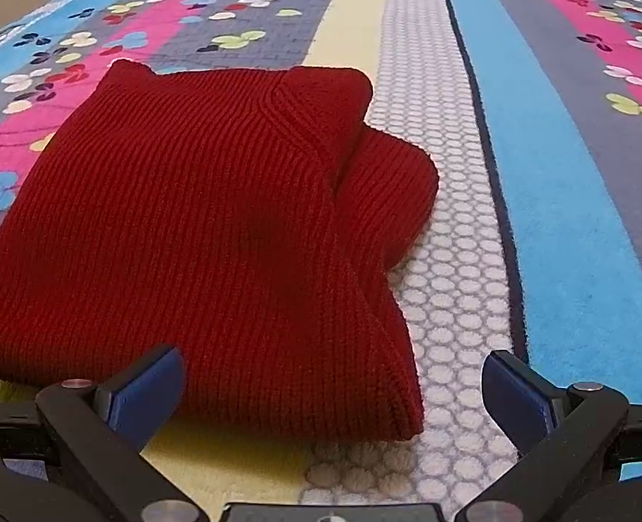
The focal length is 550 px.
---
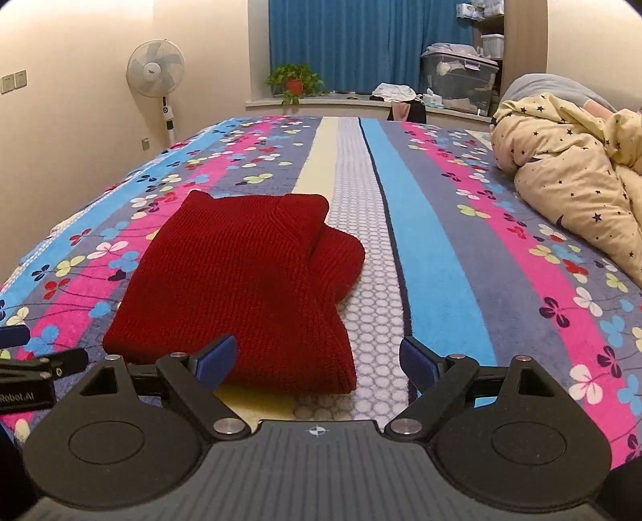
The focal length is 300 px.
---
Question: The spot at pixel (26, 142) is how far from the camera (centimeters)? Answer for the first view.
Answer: around 50.9 centimeters

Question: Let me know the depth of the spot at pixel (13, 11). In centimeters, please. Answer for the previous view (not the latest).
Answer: around 176.0 centimeters

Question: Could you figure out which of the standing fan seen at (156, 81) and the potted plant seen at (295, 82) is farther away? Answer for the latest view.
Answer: the potted plant

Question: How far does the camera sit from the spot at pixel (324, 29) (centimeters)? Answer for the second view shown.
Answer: around 200.3 centimeters

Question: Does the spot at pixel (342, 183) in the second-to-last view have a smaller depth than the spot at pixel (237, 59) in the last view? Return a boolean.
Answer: true

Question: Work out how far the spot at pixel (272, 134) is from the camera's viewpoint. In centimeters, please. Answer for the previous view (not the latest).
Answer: around 31.6 centimeters

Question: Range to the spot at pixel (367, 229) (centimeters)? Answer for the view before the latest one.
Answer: around 29.4 centimeters

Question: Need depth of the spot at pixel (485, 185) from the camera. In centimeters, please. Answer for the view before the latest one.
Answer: around 43.1 centimeters

